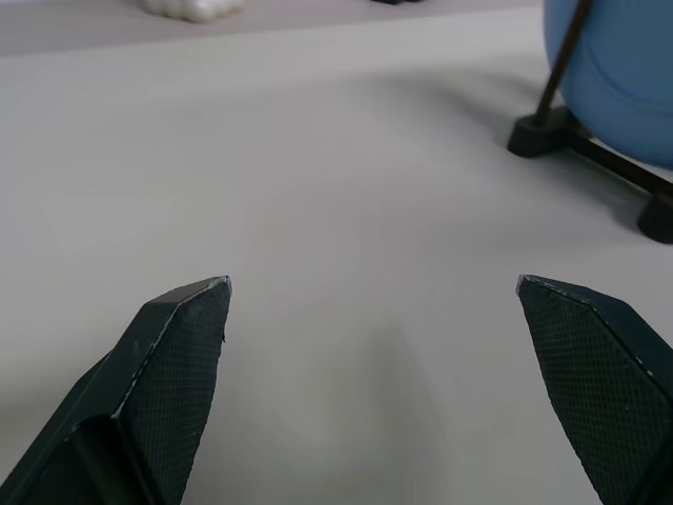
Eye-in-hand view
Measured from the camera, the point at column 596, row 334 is 7.2 cm away.
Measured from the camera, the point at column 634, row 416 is 6.3 cm away.
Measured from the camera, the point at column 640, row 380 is 6.1 cm away.
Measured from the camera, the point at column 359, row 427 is 12.1 cm away.
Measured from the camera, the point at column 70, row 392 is 6.0 cm away.
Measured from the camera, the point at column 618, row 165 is 24.0 cm away.
